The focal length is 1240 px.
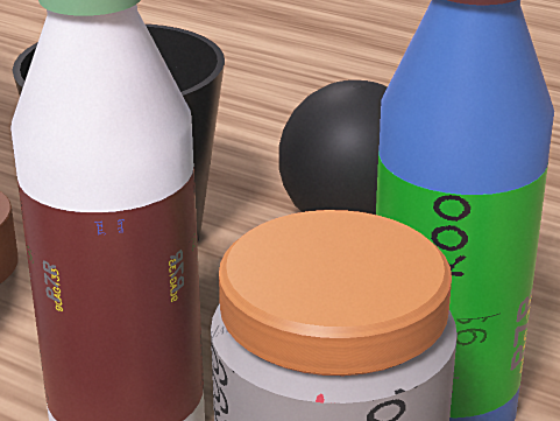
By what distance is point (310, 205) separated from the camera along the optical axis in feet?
1.724

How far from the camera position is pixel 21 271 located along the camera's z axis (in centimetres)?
52.5

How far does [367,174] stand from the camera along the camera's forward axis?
1.672 ft

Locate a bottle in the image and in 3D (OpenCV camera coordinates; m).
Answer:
(474,162), at (0.058, -0.014, 0.368)

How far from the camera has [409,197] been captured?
0.383 m

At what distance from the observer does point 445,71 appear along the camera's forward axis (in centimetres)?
36.5

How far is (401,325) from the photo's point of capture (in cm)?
30.5

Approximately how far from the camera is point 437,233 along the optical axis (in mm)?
383

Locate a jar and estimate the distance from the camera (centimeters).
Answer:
(332,411), 30.9 centimeters
